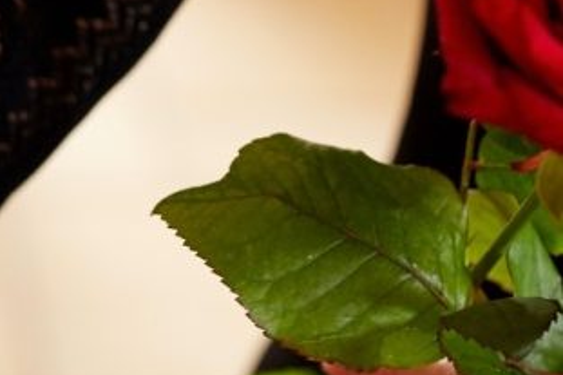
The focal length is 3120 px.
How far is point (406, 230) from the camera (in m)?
0.826
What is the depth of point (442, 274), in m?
0.826
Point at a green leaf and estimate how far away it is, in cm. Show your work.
Position in the image: (333, 250)
Opposite edges: (171, 194), (464, 303)
Span in the image = √((464 - 171)² + (303 - 194)²) = 313 px
True span ≈ 8.3 cm
Distance = focal length · true span / span in the image = 3120 · 8.3 / 313 = 82.7 cm
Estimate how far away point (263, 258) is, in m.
0.826
